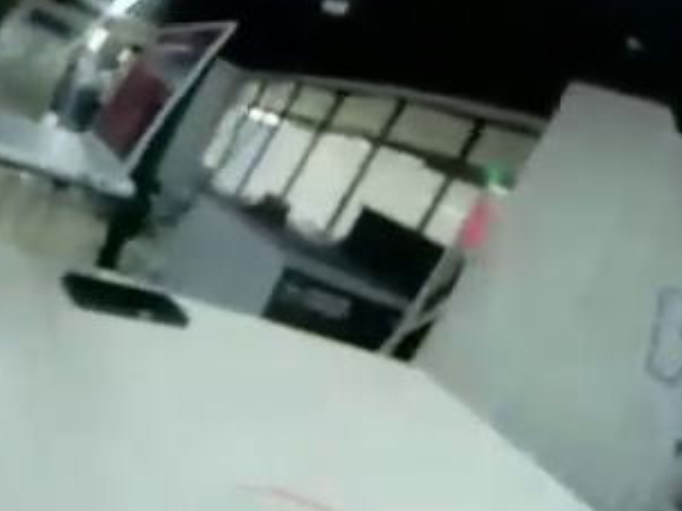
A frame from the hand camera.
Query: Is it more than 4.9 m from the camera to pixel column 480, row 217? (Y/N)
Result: N
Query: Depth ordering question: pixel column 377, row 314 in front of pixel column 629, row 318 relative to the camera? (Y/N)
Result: N
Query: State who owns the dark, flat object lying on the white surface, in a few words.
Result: Can't tell from the photo.
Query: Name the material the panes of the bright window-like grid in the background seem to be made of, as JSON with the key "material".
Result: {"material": "glass"}
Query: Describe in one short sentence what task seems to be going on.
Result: No clear task can be made out, as the view is blurry and tilted and no gripper is seen handling anything.
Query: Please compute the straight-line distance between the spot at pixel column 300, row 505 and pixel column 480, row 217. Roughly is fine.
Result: 2.5 m
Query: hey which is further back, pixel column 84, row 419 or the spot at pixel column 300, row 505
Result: the spot at pixel column 300, row 505
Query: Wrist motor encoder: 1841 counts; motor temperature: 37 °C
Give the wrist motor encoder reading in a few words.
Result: 1841 counts
